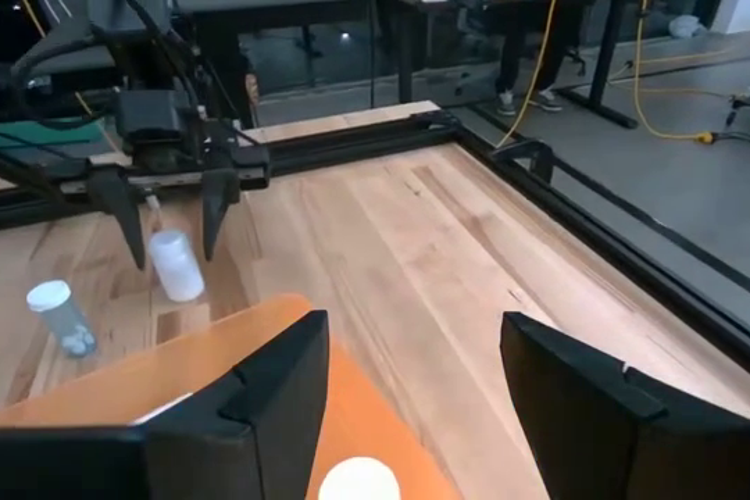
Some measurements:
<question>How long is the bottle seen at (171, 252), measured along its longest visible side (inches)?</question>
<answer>Around 2.6 inches.</answer>
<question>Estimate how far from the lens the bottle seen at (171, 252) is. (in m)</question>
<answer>Around 0.376 meters.</answer>
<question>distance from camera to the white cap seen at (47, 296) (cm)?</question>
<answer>Around 32.8 centimeters.</answer>
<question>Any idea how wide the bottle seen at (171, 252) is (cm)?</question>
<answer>Around 3.2 centimeters.</answer>
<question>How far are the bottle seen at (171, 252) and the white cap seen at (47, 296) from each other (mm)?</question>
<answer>Around 90 millimeters.</answer>
